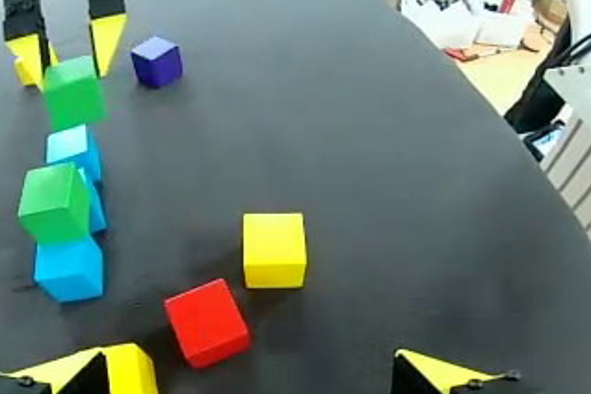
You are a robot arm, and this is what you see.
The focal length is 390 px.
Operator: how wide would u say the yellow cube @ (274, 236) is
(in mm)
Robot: 30 millimetres
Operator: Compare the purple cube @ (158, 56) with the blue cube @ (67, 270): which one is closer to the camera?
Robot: The blue cube
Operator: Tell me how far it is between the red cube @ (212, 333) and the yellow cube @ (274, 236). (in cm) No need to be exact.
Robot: 6 centimetres
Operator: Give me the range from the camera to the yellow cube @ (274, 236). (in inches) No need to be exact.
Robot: 8 inches
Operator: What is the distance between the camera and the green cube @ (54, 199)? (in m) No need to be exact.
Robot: 0.18 metres
